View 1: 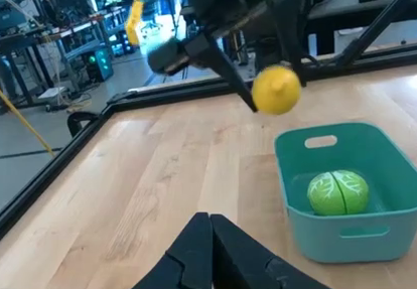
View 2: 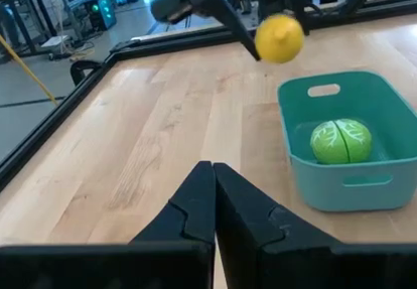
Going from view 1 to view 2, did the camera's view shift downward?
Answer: yes
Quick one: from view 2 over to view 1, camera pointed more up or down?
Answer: up
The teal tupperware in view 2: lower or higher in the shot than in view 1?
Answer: higher
